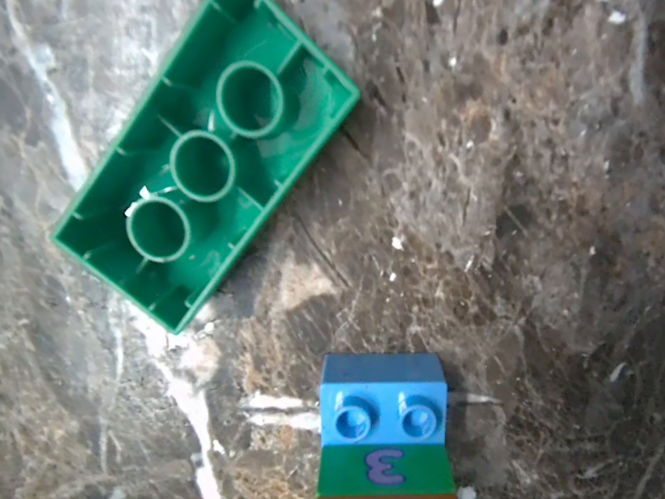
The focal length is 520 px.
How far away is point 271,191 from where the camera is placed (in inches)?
4.98

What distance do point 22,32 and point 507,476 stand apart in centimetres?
16.4

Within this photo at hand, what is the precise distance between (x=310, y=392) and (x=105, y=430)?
60 mm

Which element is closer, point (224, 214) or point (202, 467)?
point (224, 214)

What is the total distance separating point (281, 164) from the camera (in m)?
0.13

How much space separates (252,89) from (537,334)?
0.09 m

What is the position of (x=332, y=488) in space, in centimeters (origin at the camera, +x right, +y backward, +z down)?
(0.0, -10.8, 4.8)

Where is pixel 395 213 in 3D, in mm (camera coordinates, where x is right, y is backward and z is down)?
(17, -136, -8)

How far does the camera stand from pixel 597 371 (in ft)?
0.46

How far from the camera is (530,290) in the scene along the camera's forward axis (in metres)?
0.14

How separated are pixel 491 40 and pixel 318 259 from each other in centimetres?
6.4

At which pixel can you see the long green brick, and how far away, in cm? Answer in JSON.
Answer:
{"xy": [208, 146], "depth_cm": 11.8}

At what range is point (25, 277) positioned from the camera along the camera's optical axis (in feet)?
0.47

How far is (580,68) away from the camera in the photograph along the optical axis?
0.13 metres

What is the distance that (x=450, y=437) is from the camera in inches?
5.78

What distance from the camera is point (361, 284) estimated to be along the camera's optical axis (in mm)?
140

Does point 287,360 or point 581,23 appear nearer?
point 581,23
